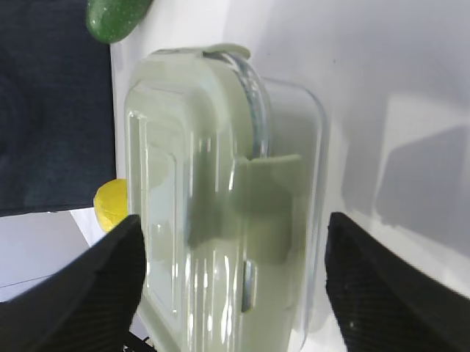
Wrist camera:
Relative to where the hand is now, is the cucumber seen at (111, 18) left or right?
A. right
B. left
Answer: B. left
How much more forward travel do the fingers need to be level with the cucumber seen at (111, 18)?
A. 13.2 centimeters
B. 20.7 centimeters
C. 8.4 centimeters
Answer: B. 20.7 centimeters
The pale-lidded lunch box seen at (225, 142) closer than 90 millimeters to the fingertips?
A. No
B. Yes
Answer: B. Yes
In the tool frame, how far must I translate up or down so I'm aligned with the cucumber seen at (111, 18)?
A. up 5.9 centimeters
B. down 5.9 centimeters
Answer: A. up 5.9 centimeters
